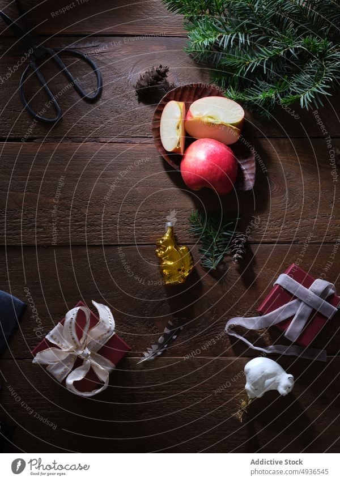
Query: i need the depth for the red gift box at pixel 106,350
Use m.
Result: ~0.955 m
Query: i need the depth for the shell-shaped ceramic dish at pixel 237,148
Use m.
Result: ~0.976 m
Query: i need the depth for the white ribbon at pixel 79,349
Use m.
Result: ~0.936 m
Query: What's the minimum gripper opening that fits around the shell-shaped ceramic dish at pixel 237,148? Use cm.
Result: ~12.0 cm
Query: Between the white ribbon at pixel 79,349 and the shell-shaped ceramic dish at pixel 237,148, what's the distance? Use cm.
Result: ~33.7 cm
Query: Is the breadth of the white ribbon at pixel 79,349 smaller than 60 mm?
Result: no
